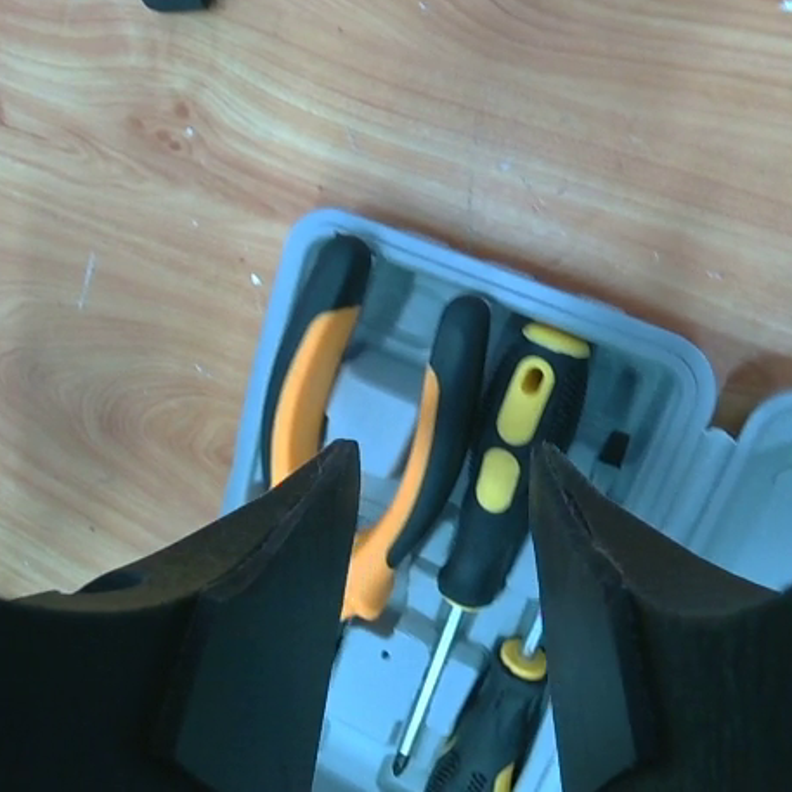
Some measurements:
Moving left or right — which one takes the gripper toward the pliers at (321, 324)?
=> left
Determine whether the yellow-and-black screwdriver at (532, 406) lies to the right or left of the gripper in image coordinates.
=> right
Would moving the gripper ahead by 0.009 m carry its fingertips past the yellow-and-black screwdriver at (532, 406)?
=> No.
